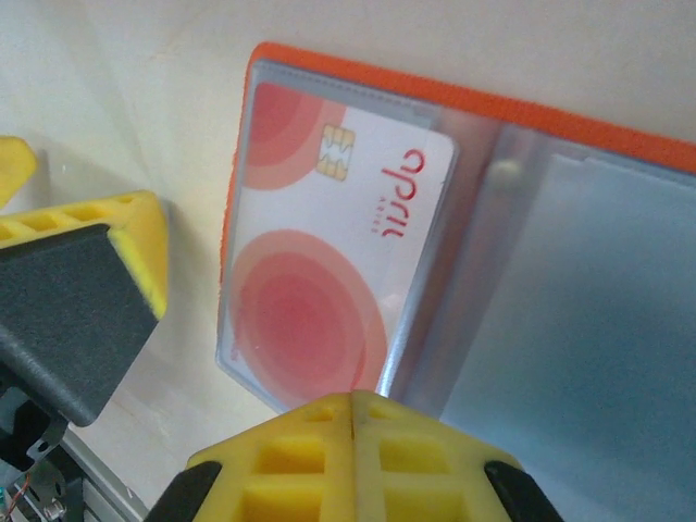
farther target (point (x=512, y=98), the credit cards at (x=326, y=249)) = credit cards at (x=326, y=249)
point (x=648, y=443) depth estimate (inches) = 3.3
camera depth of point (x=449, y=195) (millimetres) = 93
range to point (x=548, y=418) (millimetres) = 93
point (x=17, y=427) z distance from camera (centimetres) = 11.4
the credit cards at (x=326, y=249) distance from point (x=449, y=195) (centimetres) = 3.6
